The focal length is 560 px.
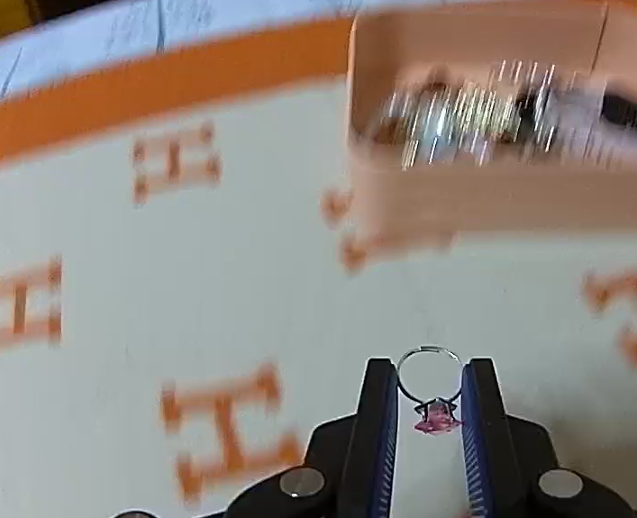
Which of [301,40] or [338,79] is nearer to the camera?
[338,79]

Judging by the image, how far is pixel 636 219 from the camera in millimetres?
213

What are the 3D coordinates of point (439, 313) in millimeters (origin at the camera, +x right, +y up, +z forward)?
(46, -21, 210)

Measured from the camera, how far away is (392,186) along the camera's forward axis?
0.685ft

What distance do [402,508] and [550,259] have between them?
12.2 cm

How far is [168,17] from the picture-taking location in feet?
1.255

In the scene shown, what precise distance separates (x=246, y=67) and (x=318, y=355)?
199 millimetres

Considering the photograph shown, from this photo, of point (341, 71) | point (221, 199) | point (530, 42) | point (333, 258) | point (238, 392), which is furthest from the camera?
point (341, 71)

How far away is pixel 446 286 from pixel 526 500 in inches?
5.78

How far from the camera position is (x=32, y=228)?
0.261m

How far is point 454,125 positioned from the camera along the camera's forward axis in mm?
249

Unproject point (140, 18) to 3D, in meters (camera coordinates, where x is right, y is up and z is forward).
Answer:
(-0.145, 0.182, 0.388)

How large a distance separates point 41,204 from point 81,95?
95mm

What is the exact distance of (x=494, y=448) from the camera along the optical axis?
86mm

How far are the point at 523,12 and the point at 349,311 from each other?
192 millimetres

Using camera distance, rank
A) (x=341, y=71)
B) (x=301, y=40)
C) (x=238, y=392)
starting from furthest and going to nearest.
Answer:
(x=301, y=40) > (x=341, y=71) > (x=238, y=392)

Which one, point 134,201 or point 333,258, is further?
point 134,201

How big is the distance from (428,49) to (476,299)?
0.157m

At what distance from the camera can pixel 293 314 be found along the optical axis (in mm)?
217

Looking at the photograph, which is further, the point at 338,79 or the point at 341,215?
the point at 338,79

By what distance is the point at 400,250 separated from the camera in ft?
0.757

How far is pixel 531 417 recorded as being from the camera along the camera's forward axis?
18.1 centimetres

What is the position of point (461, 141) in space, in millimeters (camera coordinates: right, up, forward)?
(65, 54, 245)
